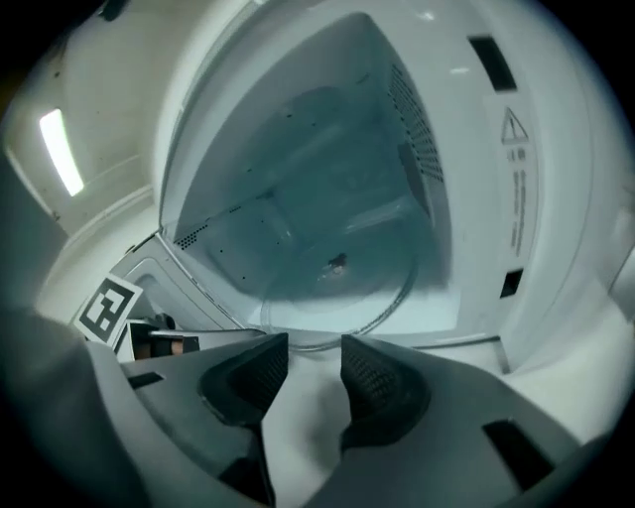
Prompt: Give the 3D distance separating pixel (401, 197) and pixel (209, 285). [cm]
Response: Roughly 37.9 cm

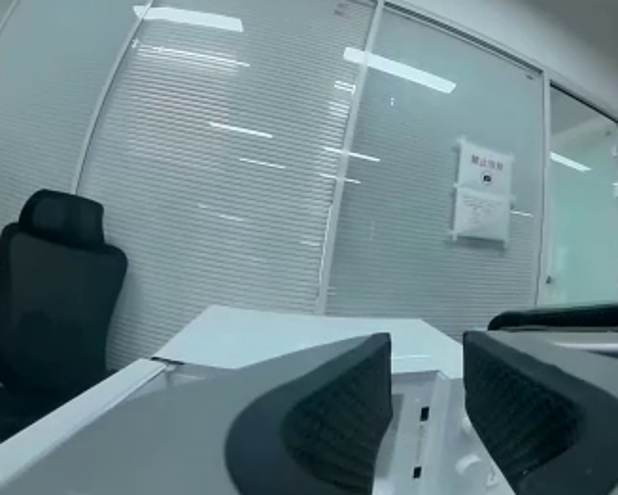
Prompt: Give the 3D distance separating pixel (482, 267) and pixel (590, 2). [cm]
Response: Roughly 249.2 cm

